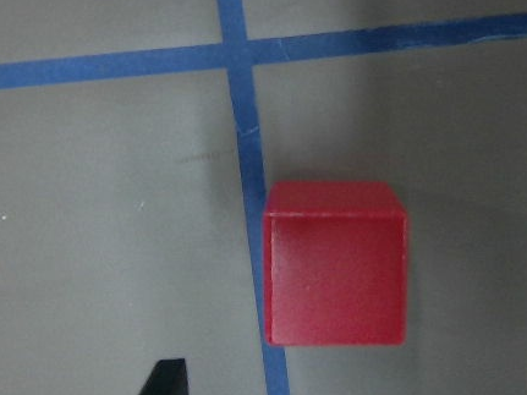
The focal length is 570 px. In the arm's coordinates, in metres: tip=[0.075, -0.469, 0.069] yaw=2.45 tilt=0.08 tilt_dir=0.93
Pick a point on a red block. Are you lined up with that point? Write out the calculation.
Red block: pixel (334, 263)
Where the gripper would land: (351, 331)
Gap right in the image ≈ -0.006 m
Gap up in the image ≈ 0.023 m
Image right, in the arm's axes = (cos(yaw), sin(yaw)) = (cos(2.45), sin(2.45)) = (-0.770, 0.638)
Image up, in the arm's axes = (-sin(yaw), cos(yaw)) = (-0.638, -0.770)
Move = gap right · image right + gap up · image up = -0.006 · (-0.770, 0.638) + 0.023 · (-0.638, -0.770) = (-0.010, -0.022) m
Goal = tip + move = (0.075, -0.469) + (-0.010, -0.022) = (0.065, -0.491) m
Distance to move = √((-0.010)² + (-0.022)²) = 0.024 m
Lined up (within 0.02 m)? 0.024 ≥ 0.02, so no
